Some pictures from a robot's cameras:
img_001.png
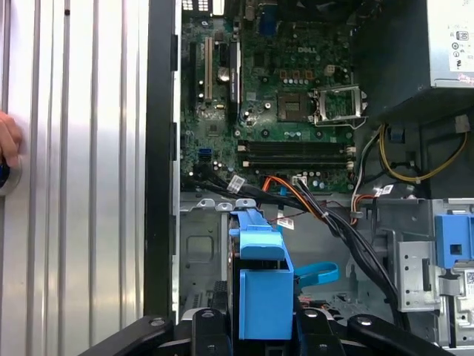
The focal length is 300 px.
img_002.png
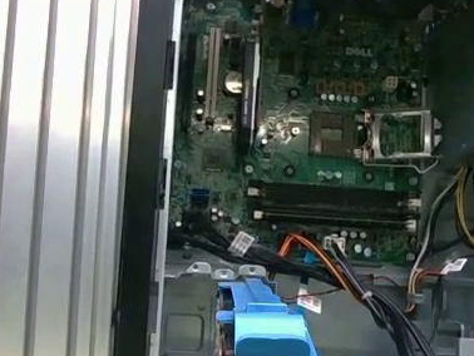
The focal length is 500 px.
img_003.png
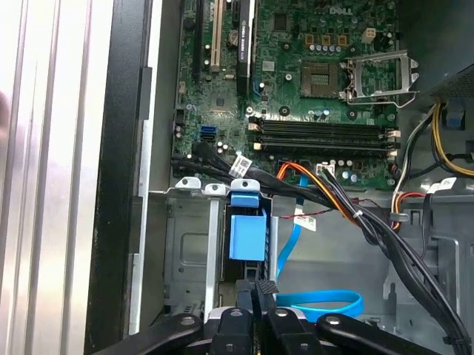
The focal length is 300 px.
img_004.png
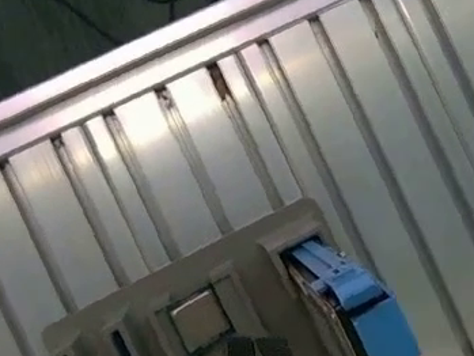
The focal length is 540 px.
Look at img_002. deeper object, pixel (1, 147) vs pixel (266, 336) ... Pixel (1, 147)
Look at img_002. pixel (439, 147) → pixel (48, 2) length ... 40 cm
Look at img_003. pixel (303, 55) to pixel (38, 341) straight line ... 44 cm
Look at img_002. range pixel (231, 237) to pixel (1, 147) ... 25 cm
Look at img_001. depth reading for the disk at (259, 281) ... 11 cm
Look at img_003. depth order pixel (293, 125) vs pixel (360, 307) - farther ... Pixel (293, 125)
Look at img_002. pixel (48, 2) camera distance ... 51 cm
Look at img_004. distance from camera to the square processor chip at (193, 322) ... 36 cm
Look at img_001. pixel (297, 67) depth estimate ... 41 cm
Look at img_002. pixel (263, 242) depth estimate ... 45 cm
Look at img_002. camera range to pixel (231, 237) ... 39 cm
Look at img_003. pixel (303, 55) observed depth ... 33 cm
